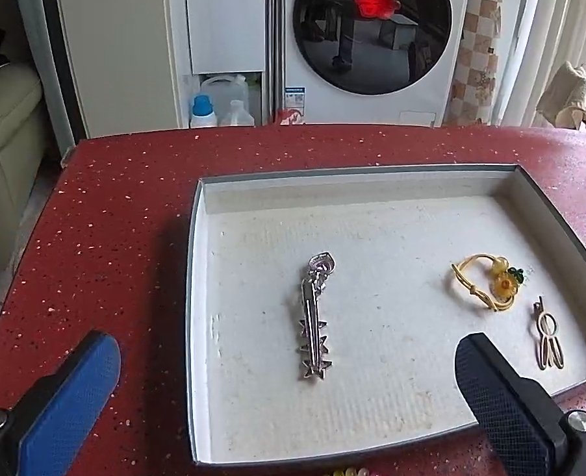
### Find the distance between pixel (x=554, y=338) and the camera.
Approx. 23.3 cm.

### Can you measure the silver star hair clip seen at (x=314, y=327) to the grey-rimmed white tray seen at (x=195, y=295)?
Approx. 7.5 cm.

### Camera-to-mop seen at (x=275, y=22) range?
Approx. 87.3 cm.

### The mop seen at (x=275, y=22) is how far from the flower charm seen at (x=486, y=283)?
Approx. 83.9 cm.

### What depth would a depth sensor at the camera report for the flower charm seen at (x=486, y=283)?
Approx. 27.4 cm.

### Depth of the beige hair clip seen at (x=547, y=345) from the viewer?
Approx. 23.0 cm.

